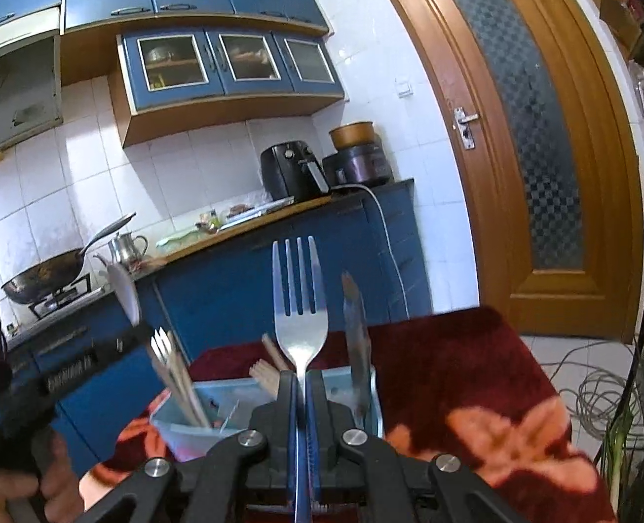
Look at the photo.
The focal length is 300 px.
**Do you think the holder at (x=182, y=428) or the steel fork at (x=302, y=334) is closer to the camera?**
The steel fork.

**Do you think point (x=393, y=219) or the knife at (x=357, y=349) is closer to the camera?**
The knife at (x=357, y=349).

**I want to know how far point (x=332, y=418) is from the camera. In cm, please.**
Around 8.7 cm.

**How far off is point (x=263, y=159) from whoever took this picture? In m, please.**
Around 1.275 m.

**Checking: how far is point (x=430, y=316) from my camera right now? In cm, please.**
Around 47.1 cm.

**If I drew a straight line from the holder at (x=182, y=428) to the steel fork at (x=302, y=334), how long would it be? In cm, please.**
Around 14.7 cm.

